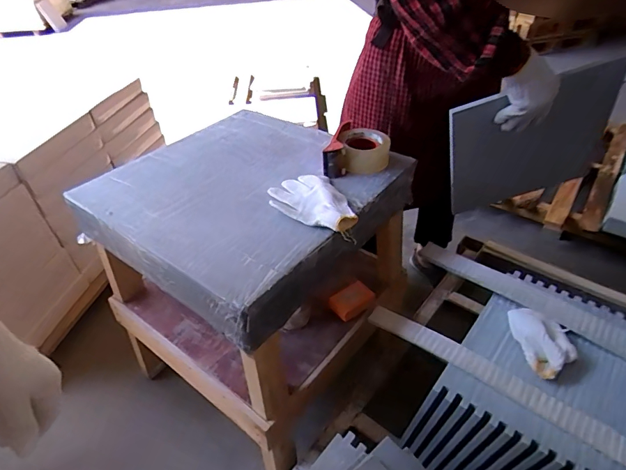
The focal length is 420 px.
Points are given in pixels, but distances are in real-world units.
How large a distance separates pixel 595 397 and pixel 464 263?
294 mm

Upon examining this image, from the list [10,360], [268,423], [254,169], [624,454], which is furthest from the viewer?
[254,169]

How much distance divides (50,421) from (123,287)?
0.58 m

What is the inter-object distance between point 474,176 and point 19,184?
1.17m

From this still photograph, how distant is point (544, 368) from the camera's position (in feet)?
2.09

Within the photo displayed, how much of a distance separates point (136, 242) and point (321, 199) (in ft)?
1.05

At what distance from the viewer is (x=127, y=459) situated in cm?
99.4

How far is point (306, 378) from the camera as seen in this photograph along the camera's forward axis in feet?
2.70

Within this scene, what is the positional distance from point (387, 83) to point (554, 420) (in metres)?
0.74

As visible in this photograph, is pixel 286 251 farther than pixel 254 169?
No

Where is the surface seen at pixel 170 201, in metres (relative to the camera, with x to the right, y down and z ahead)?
(-0.271, -0.064, 0.794)

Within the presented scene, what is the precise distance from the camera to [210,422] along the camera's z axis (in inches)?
42.28

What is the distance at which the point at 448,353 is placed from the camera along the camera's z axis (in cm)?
66.8

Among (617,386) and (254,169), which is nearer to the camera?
(617,386)

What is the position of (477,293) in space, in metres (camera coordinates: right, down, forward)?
(0.489, 0.175, 1.242)

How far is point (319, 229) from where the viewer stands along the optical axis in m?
0.69

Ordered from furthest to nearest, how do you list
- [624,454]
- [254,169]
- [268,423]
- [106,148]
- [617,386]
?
[106,148], [254,169], [268,423], [617,386], [624,454]

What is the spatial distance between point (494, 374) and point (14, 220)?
4.037 ft

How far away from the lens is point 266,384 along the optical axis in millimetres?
727

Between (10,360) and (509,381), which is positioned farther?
(509,381)

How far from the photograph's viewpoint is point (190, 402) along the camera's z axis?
1.11m

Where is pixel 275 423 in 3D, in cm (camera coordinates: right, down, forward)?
(-7.1, 35.3, 78.2)

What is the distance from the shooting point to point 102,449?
3.281ft
